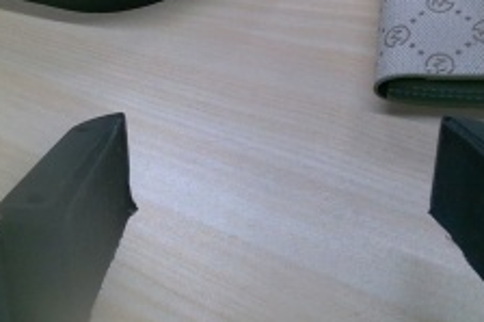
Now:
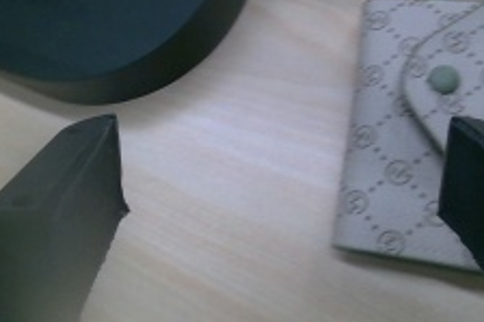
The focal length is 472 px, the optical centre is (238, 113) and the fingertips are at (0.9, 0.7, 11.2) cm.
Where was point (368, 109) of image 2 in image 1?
out of view
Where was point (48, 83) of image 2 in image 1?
out of view
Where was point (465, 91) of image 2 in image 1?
out of view
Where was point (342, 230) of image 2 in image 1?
[385, 64]
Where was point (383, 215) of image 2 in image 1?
[428, 40]
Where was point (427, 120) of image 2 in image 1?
out of view
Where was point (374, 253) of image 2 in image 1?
[424, 78]
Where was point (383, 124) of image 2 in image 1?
out of view
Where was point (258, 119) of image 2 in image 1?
[286, 5]
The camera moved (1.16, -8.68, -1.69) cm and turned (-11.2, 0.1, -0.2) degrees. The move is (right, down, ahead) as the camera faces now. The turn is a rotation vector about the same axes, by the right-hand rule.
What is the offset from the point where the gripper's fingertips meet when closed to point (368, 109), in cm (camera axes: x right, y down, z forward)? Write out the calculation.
Match in image 1: out of view, so can't triangulate
Depth by eye ≈ 17.4 cm
Right of the camera = (x − centre x) × depth ÷ focal length = (368 − 238) × 17.4 ÷ 472 = 4.8 cm
Down from the camera = (y − centre y) × depth ÷ focal length = (109 − 113) × 17.4 ÷ 472 = -0.1 cm
Offset = (right, down, depth) − fingertips = (4.8, -0.1, 17.4) − (0.9, 0.7, 11.2) = (3.9, -0.8, 6.2) cm
Between the fingers? no
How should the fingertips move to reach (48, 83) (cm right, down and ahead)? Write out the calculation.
Match in image 1: out of view, so can't triangulate
Depth by eye ≈ 20.4 cm
Right of the camera = (x − centre x) × depth ÷ focal length = (48 − 238) × 20.4 ÷ 472 = -8.2 cm
Down from the camera = (y − centre y) × depth ÷ focal length = (83 − 113) × 20.4 ÷ 472 = -1.3 cm
Offset = (right, down, depth) − fingertips = (-8.2, -1.3, 20.4) − (0.9, 0.7, 11.2) = (-9.1, -2.0, 9.2) cm
Between the fingers? no
